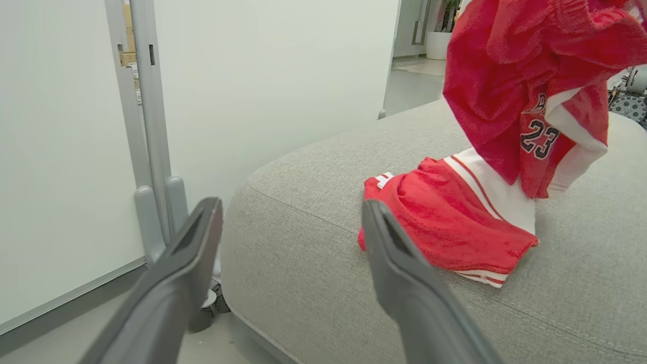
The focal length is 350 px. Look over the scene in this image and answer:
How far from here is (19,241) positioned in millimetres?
505

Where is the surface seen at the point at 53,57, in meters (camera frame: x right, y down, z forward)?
(-0.405, -0.190, 0.483)

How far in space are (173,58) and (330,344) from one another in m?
0.57

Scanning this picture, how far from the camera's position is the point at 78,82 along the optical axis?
52.2 cm

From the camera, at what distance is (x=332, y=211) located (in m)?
0.44

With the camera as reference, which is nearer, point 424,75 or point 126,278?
point 126,278

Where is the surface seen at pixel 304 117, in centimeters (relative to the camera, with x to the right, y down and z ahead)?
(-5.5, -18.8, 103.2)

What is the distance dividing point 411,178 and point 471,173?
0.06 metres

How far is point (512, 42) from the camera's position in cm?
27.4

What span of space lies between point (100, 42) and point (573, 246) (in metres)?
0.69

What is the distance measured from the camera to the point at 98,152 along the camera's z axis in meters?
0.58

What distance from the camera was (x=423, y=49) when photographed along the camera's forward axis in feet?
17.21

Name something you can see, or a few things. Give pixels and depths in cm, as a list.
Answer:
- held garment [540,51]: 28.5 cm
- seat [574,316]: 31.2 cm

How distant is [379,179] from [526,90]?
17.6 cm

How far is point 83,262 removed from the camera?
23.74 inches

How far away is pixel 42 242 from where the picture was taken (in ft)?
1.75

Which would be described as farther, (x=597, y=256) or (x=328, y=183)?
(x=328, y=183)

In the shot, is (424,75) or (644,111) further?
(424,75)
